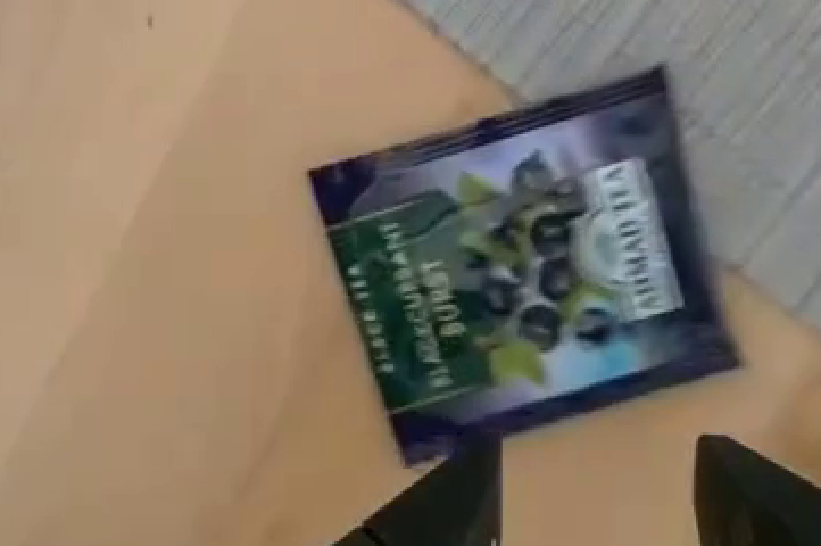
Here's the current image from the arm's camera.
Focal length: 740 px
The dark purple square tea-bag sachet is roughly 7.6 cm across.
